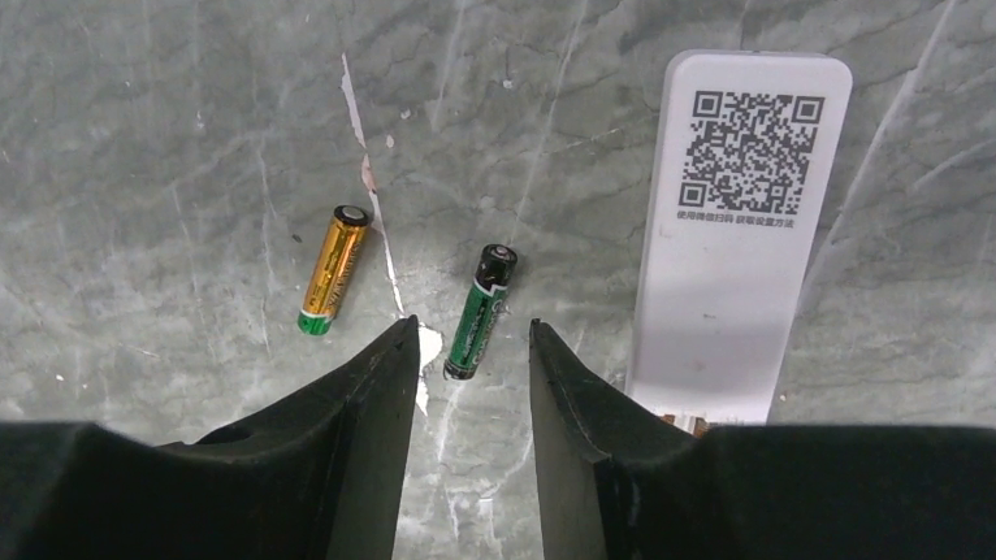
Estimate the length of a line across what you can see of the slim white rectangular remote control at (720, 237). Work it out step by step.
True size ~ 3.6 cm
Edges: (647, 228), (809, 250)
Apparent size = sqrt((809 - 647)**2 + (250 - 228)**2) = 163 px
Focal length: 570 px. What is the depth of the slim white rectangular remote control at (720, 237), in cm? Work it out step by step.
Distance = focal length * true size / apparent size = 570 * 3.6 / 163 = 12.6 cm
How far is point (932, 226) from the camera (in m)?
0.137
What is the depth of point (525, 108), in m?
0.145
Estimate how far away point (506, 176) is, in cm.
15.3
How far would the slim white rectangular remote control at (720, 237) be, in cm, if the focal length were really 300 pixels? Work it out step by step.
Distance = focal length * true size / apparent size = 300 * 3.6 / 163 = 6.6 cm
